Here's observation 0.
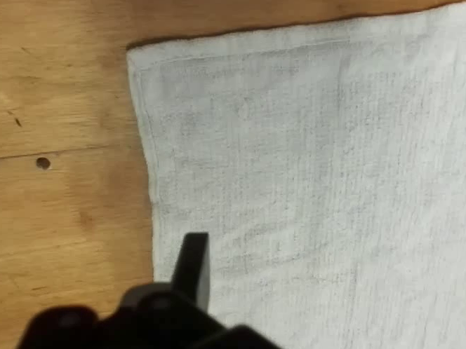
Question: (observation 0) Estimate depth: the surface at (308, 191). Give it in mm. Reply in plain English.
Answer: From where the picture was taken, the surface at (308, 191) is about 407 millimetres away.

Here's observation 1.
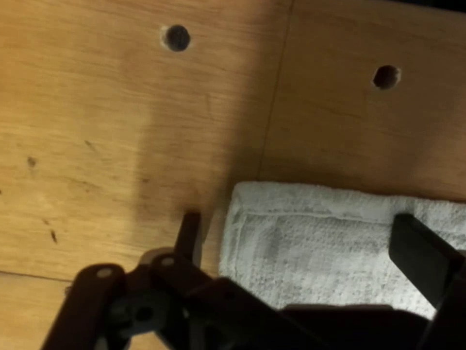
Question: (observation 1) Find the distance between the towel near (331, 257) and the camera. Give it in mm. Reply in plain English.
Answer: From the lens, the towel near (331, 257) is about 162 millimetres away.

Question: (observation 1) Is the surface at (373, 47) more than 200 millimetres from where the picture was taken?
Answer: no

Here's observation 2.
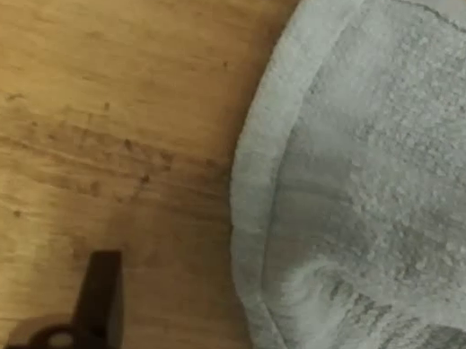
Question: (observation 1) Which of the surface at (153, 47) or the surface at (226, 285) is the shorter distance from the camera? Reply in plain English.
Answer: Between the surface at (153, 47) and the surface at (226, 285), the lens is nearest to the surface at (226, 285).

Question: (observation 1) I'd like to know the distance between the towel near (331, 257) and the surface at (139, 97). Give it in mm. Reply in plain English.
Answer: Going straight from the towel near (331, 257) to the surface at (139, 97) covers 109 millimetres.

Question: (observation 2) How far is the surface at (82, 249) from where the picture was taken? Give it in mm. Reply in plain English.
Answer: Seen from the camera, the surface at (82, 249) lies at a depth of 198 millimetres.

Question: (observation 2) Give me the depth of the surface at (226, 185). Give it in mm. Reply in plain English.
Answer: In camera coordinates, the surface at (226, 185) has a depth of 200 millimetres.

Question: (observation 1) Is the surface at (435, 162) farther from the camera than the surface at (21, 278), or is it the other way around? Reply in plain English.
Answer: Between the surface at (435, 162) and the surface at (21, 278), the more distant from the lens is the surface at (21, 278).

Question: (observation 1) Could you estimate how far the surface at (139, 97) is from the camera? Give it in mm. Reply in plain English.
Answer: The image puts the surface at (139, 97) at a depth of 140 millimetres.

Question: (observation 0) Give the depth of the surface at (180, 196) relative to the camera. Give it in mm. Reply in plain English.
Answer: The z-distance from the camera to the surface at (180, 196) is 392 millimetres.

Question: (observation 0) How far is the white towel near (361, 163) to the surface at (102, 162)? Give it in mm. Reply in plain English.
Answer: Measured point to point, the white towel near (361, 163) and the surface at (102, 162) are 197 millimetres apart.

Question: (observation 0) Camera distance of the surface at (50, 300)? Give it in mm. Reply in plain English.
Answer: The range from the camera to the surface at (50, 300) is 418 millimetres.

